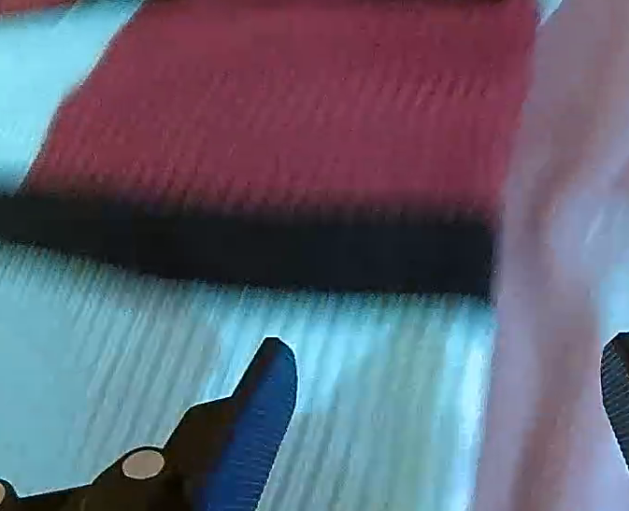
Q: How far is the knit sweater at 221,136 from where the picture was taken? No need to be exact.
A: 10 in.
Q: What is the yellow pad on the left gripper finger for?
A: That pad is blue, not yellow; it's likely for gripping.
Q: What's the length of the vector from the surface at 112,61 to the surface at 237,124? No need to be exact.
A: 4 in.
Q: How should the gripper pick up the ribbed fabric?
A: Pinch a fold gently, without snagging it.
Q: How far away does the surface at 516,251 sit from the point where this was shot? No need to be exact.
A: 8 in.
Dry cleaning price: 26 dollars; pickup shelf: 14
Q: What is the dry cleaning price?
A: 26 dollars
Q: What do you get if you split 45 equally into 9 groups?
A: Each group gets 5.
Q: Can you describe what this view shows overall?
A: A close, slightly blurry view shows ribbed fabric with a dark red area, a black band and pale bluish-white sections. A smooth pinkish surface runs down the right side. Dark gripper fingers reach in from the lower edges.
